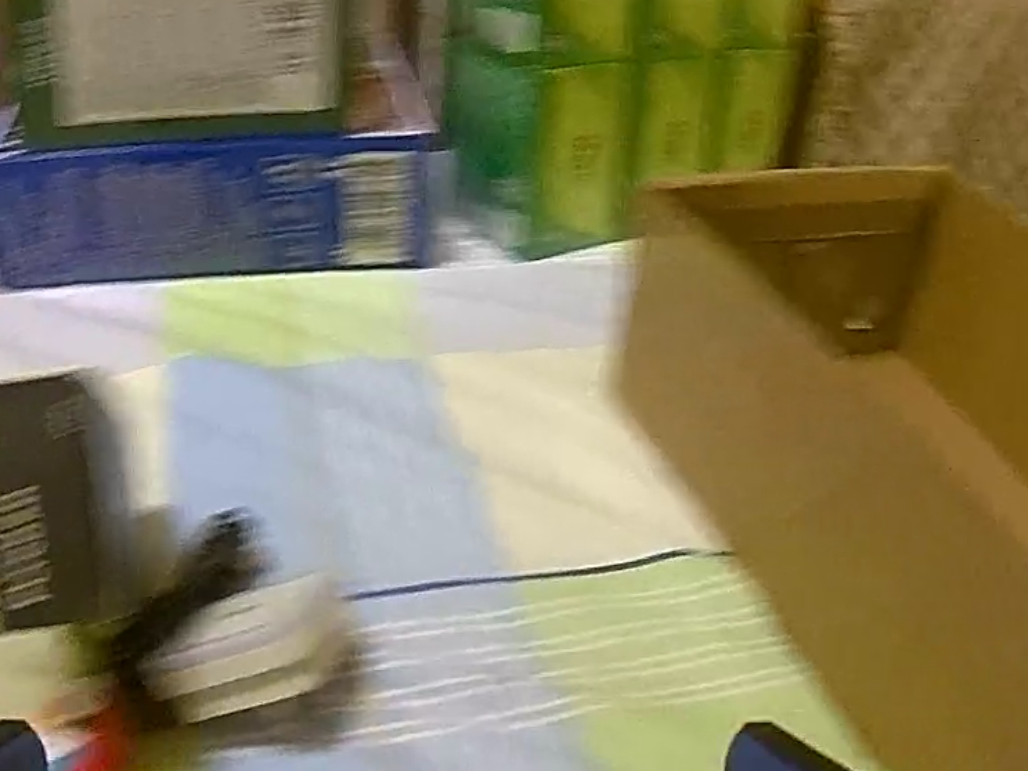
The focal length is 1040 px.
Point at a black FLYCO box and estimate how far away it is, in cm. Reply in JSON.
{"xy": [60, 532], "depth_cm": 30.7}
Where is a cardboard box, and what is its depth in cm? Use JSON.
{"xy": [944, 507], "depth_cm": 31.1}
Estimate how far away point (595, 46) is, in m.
0.59
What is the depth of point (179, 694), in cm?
36.2
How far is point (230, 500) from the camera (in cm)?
47.7
